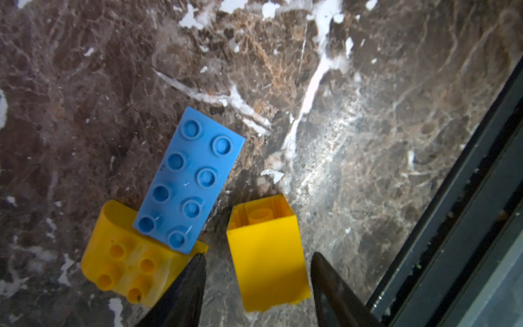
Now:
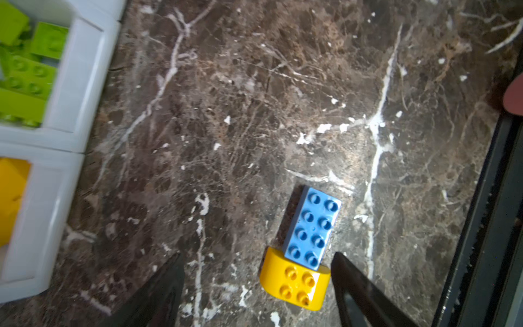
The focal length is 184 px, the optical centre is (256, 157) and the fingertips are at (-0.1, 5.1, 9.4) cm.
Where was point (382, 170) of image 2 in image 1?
[321, 101]
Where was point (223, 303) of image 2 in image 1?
[32, 276]
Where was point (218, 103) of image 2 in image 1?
out of view
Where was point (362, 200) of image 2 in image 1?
[280, 146]
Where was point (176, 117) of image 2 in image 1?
out of view
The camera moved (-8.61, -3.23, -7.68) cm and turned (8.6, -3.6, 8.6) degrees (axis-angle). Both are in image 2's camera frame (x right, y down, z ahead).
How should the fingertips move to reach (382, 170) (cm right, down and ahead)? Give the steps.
In image 1: (321, 101)
Lens distortion: small
Without the rotation = (321, 101) rotated by (-8.6, 3.6, -8.6) degrees = (325, 119)
Parallax in x = 325 - 382 = -57 px
Pixels from centre = 325 - 256 = 69 px
Depth = (focal length * move right - pixels from centre * move ahead) / parallax = (184 * (-8.61) - 69 * (-7.68)) / (-57) = (-1584.24 - (-529.92)) / (-57) = -1054.32 / (-57) = 18.5 cm
Right of the camera = (x - centre x) * depth / focal length = (382 - 256) * 18.5 / 184 = 12.7 cm
Down from the camera = (y - centre y) * depth / focal length = (170 - 157) * 18.5 / 184 = 1.3 cm
Offset = (right, down, depth) - fingertips = (12.7, 1.3, 18.5) - (-0.1, 5.1, 9.4) = (12.8, -3.8, 9.1) cm
Would the fingertips close on that exact spot? no
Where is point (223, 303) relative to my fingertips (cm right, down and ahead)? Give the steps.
In image 1: (32, 276)
Lens distortion: small
Without the rotation = (32, 276) rotated by (-8.6, 3.6, -8.6) degrees = (56, 344)
Parallax in x = 56 - 223 = -167 px
Pixels from centre = 56 - 256 = -200 px
Depth = (focal length * move right - pixels from centre * move ahead) / parallax = (184 * (-8.61) - (-200) * (-7.68)) / (-167) = (-1584.24 - 1536) / (-167) = -3120.24 / (-167) = 18.7 cm
Right of the camera ≈ -3.3 cm
Down from the camera ≈ 13.9 cm
Offset = (right, down, depth) - fingertips = (-3.3, 13.9, 18.7) - (-0.1, 5.1, 9.4) = (-3.2, 8.8, 9.3) cm
Would the fingertips close on that exact spot? no
